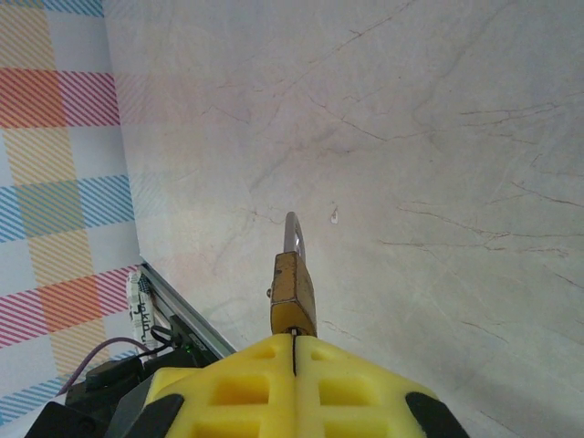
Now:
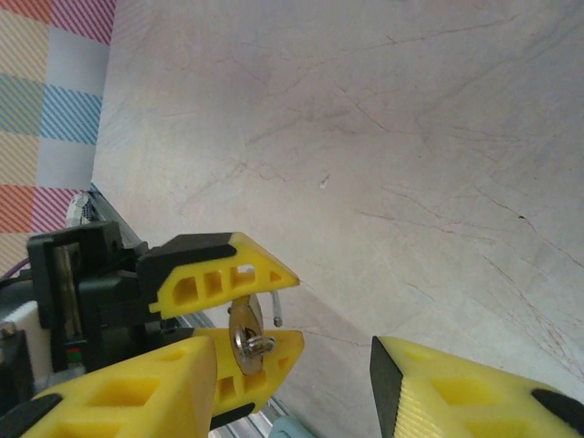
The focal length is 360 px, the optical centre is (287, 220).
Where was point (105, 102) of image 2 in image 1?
[130, 178]
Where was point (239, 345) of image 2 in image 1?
out of view
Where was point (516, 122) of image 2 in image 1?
[544, 84]
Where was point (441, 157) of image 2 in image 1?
[457, 155]
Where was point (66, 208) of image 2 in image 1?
[125, 286]
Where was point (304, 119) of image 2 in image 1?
[294, 149]
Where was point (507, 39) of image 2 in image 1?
out of view
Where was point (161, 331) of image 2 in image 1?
moved
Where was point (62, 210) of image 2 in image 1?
[123, 288]
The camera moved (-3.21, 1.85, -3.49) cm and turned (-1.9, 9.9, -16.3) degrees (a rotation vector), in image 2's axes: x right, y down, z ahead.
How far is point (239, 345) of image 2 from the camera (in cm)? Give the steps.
In image 1: out of view, so can't triangulate
Depth by eye ~ 13.7 cm
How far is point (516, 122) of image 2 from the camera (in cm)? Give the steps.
In image 1: (544, 84)
Lens distortion: small
With the camera's turn undone = (544, 84) rotated by (1.9, -9.9, 16.3) degrees = (488, 148)
Disparity in x = 488 - 516 = -28 px
Pixels from centre = 488 - 287 = 201 px
Depth = (focal length * move right - pixels from centre * move ahead) / disparity = (360 * (-3.21) - 201 * (-3.49)) / (-28) = (-1155.6 - (-701.49)) / (-28) = -454.11 / (-28) = 16.2 cm
